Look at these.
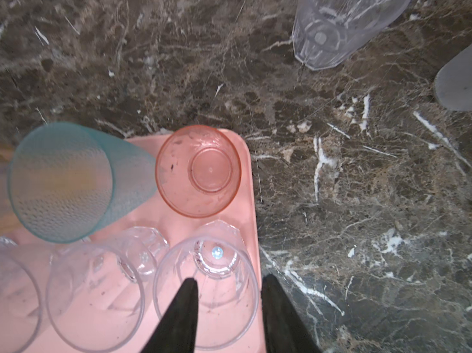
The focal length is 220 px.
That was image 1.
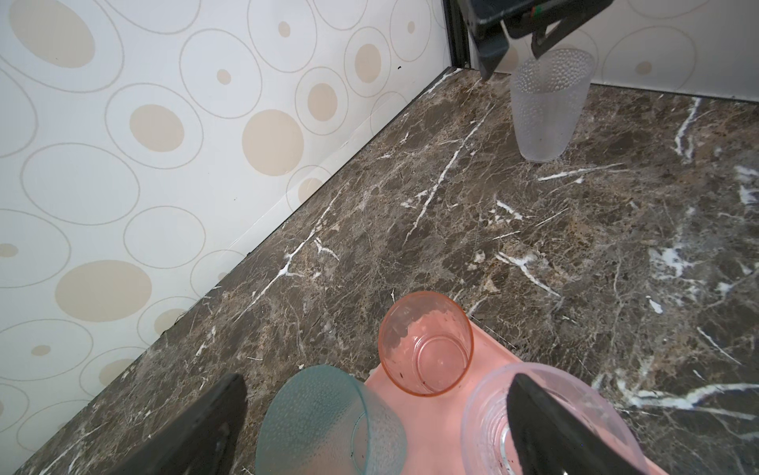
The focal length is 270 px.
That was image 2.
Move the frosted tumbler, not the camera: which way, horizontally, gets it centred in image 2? Left
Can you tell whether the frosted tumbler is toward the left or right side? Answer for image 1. Left
